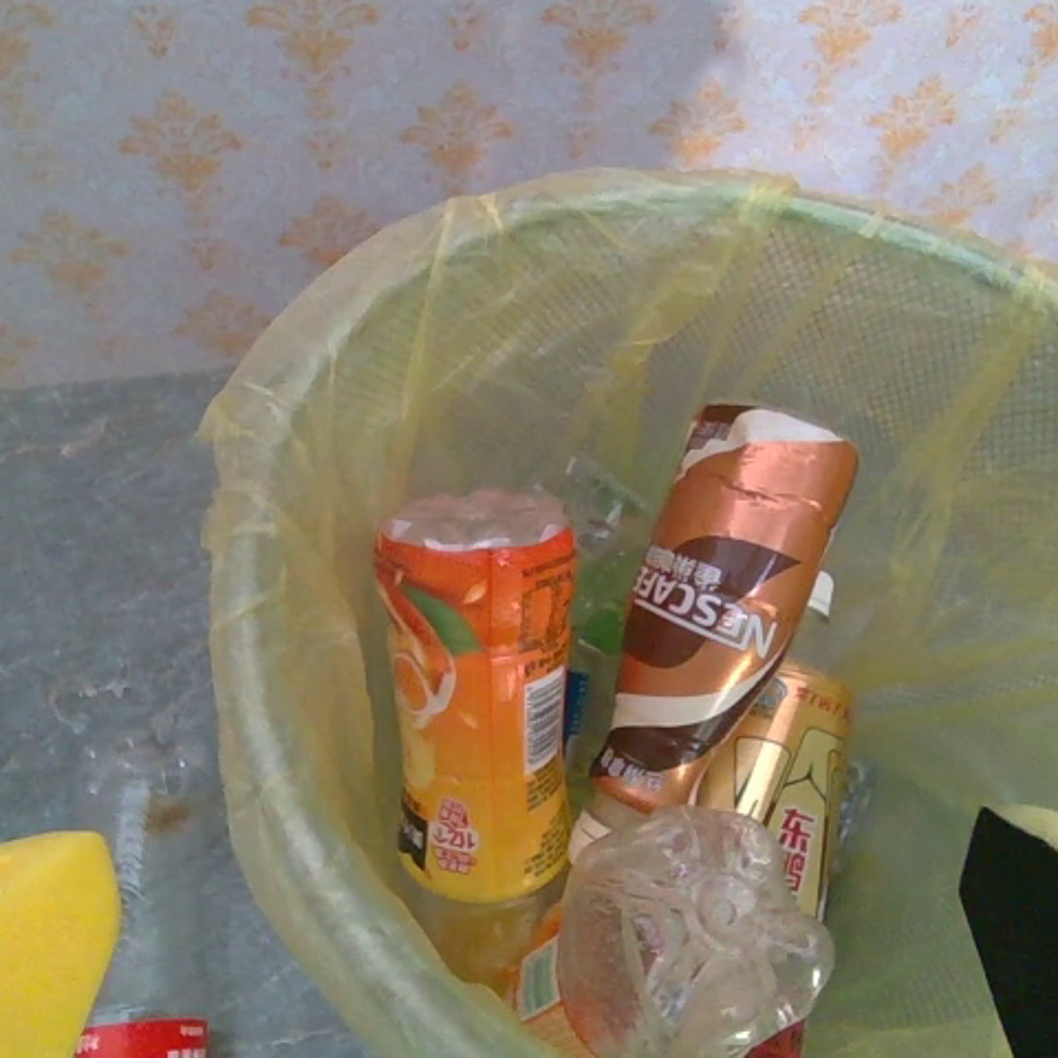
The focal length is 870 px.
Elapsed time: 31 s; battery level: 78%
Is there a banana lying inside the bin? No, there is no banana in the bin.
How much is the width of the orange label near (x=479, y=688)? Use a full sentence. A grasp on the orange label near (x=479, y=688) requires a jaw opening of about 5.1 cm.
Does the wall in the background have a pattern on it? Yes, it does.
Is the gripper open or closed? It is open.
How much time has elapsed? The elapsed time is 31 s.
